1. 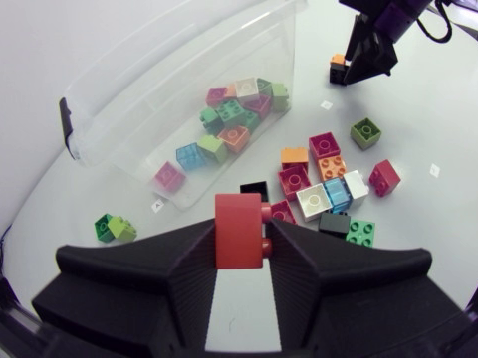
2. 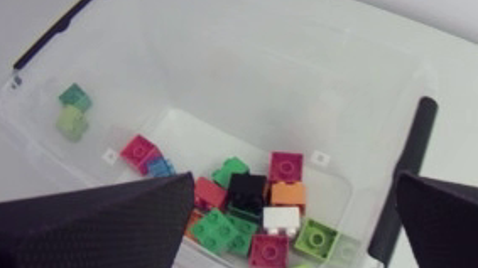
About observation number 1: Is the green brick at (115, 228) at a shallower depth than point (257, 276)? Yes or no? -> No
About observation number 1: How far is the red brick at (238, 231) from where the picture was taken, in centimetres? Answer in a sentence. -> The red brick at (238, 231) lies at roughly 8.9 cm from the camera.
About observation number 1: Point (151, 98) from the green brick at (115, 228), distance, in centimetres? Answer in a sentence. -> A straight line from point (151, 98) to the green brick at (115, 228) would be 21.0 cm long.
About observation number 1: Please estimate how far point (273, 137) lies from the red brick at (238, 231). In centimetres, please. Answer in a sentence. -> The distance of point (273, 137) from the red brick at (238, 231) is about 24.4 cm.
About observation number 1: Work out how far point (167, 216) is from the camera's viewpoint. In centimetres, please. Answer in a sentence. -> The depth at point (167, 216) is 29.7 cm.
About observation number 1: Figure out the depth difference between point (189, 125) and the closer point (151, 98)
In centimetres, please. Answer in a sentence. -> The camera's distance to point (189, 125) is greater than its distance to point (151, 98) by 5.6 cm.
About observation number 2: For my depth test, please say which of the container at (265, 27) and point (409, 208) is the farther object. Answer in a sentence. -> Checking the container at (265, 27) against point (409, 208), the farther from the camera turns out to be the container at (265, 27).
